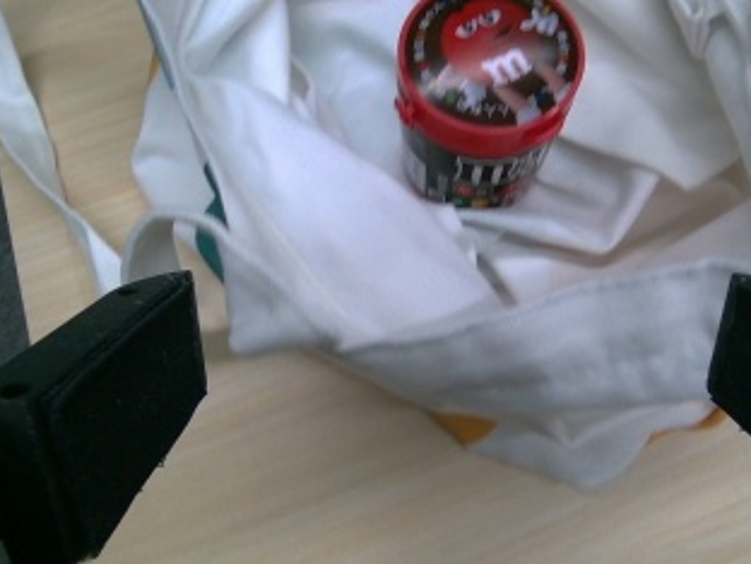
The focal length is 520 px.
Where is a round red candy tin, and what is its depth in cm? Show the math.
Pixel: (492, 54)
Edges: (395, 103), (571, 103)
Span in the image = 571 - 395 = 176 px
True span ≈ 6.0 cm
Depth = focal length × true span / span in the image = 520 × 6.0 / 176 = 17.7 cm
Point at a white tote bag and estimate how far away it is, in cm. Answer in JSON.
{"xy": [525, 314], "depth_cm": 13.1}
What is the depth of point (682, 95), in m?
0.24
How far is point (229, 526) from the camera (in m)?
0.21
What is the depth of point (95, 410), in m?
0.06
